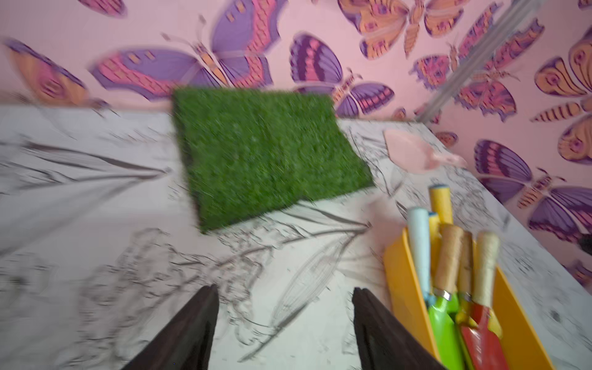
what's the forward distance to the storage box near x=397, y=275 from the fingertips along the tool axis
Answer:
13.1 cm
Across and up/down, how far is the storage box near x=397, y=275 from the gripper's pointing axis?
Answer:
right by 14.8 cm and down by 14.2 cm
